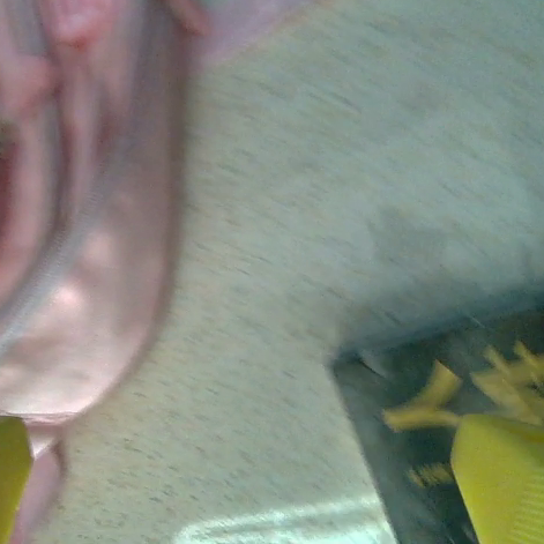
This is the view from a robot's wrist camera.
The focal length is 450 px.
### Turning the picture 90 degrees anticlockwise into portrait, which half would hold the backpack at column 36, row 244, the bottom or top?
bottom

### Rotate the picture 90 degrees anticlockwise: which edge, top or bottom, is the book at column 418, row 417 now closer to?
top

